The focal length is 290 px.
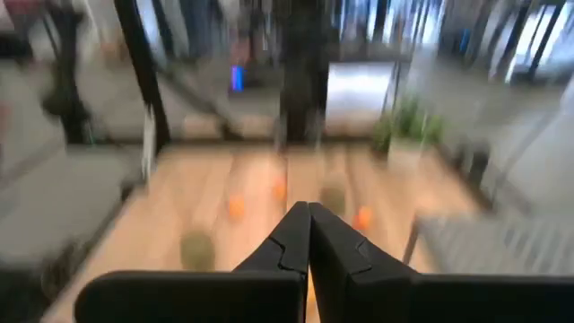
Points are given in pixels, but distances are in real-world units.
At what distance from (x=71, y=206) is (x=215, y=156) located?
321 mm

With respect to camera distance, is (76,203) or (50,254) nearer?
(50,254)

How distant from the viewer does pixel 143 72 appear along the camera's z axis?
0.670 meters

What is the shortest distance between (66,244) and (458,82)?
12.594 feet

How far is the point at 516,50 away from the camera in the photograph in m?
3.268

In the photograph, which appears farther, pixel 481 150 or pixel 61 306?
pixel 481 150

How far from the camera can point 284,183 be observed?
2.091 ft

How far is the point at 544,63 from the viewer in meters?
3.205

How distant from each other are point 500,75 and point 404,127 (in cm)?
368.8

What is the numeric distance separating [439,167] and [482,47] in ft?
11.491

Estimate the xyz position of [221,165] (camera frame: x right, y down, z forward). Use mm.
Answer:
(-154, 5, 704)

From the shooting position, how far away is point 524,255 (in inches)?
11.09

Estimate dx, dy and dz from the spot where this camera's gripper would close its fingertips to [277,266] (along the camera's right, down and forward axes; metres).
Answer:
(-0.012, 0.003, -0.047)

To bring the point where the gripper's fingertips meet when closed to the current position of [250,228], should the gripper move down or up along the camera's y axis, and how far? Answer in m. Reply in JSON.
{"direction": "down", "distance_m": 0.099}

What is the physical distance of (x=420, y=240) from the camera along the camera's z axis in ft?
1.049

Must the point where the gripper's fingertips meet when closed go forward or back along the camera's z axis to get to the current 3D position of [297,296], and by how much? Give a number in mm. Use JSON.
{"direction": "back", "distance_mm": 74}

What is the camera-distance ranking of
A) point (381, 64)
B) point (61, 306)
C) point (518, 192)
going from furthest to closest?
point (518, 192) → point (381, 64) → point (61, 306)

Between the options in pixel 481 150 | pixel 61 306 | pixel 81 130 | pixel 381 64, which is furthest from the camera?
pixel 381 64

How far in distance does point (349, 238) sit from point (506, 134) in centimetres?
280.2

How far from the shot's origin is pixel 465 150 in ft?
2.212

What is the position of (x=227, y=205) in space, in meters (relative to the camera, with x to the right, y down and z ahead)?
(-0.116, 0.083, 0.587)

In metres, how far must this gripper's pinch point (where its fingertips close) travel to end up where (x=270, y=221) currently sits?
0.448

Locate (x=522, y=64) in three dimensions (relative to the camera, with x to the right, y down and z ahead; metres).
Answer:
(2.686, -1.124, 3.299)

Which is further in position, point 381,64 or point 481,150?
point 381,64

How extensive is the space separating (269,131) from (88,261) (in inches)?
19.56

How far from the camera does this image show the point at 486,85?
3.194 metres

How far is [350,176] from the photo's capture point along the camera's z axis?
65.2cm
